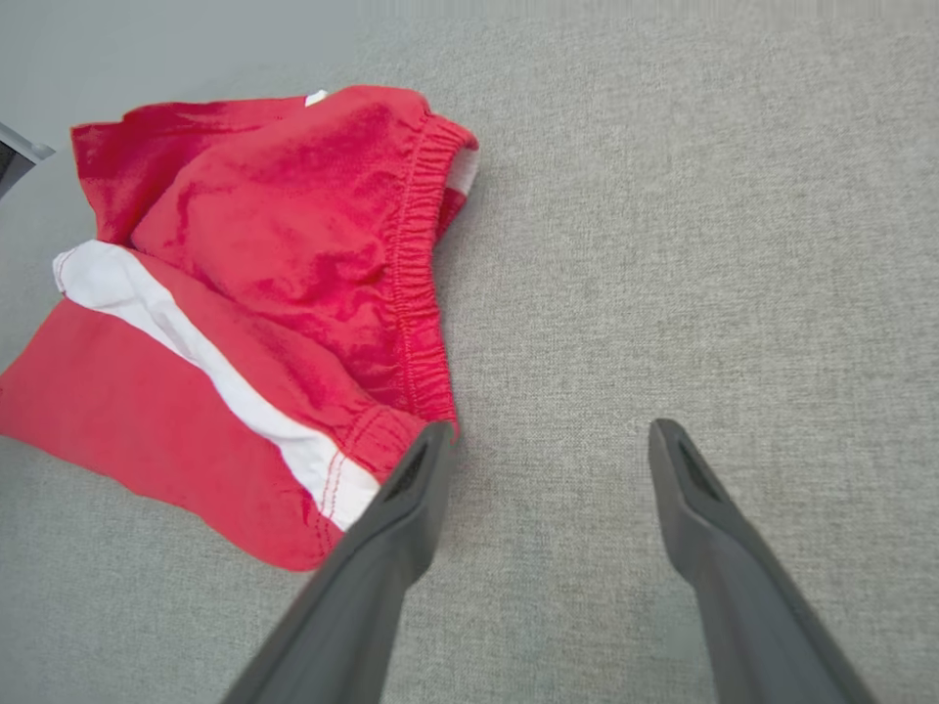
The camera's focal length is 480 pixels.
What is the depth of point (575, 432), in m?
0.162
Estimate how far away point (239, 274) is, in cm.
19.9
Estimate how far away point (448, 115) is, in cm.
24.2
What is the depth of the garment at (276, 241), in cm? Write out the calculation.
Physical size: about 18.8 cm
Endpoints: (188, 510), (325, 94)
Size in pixels = sqrt((325 - 188)^2 + (510 - 94)^2) = 438 px
Depth = focal length * physical size / size in pixels = 480 * 18.8 / 438 = 20.6 cm
